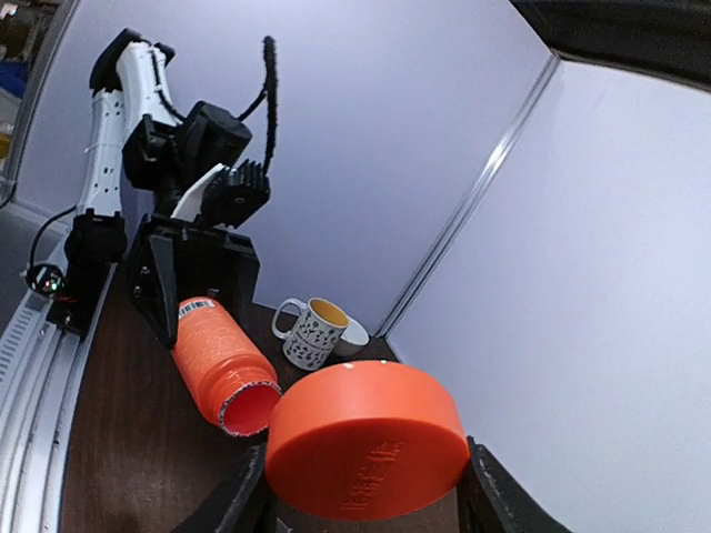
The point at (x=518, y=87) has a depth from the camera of 86.8 centimetres.
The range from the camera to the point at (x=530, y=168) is 85.9 centimetres.
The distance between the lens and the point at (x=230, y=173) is 23.4 centimetres.
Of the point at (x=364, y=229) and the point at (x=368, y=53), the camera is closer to the point at (x=368, y=53).
